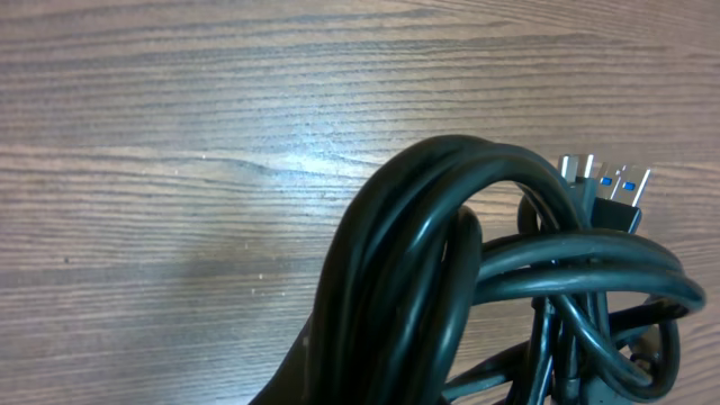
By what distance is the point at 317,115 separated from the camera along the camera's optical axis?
26.2cm

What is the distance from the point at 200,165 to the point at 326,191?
3.36 inches

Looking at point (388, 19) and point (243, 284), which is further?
point (388, 19)

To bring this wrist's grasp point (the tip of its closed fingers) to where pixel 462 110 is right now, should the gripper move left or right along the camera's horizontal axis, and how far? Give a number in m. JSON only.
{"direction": "right", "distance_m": 0.083}

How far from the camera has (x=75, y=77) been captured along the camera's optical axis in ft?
0.724

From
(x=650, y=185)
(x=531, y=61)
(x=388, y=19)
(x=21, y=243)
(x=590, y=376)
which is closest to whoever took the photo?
(x=590, y=376)

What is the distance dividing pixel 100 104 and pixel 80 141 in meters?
0.026

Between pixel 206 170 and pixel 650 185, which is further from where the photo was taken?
pixel 650 185

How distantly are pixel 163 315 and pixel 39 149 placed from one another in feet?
0.404

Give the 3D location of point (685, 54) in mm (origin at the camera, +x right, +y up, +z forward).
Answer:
(335, 153, 374)

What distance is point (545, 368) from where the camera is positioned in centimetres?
9.2

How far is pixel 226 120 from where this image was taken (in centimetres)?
24.5

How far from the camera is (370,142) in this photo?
0.896 feet

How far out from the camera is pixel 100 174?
22.3 centimetres

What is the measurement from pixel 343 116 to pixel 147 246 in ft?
0.514

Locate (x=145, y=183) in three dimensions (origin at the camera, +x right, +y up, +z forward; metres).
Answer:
(-0.136, 0.012, 0.229)

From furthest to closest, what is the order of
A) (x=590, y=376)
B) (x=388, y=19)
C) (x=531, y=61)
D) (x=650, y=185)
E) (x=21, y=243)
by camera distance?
(x=650, y=185), (x=531, y=61), (x=388, y=19), (x=21, y=243), (x=590, y=376)

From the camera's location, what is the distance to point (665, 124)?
1.188ft

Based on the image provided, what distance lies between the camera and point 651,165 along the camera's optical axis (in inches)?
13.97

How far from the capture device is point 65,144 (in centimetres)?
21.8

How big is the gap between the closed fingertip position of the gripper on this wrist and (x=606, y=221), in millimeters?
73

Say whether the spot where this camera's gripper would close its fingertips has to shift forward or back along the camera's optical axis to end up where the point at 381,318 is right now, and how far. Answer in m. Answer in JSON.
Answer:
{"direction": "back", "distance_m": 0.035}

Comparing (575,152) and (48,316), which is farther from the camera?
(575,152)

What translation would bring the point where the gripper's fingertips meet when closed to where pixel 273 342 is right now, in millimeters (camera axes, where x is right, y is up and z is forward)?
(-59, -62, 153)

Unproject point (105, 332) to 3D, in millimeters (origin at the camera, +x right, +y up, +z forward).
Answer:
(-156, -79, 221)

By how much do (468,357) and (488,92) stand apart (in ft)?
0.710

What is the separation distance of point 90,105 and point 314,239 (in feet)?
0.533
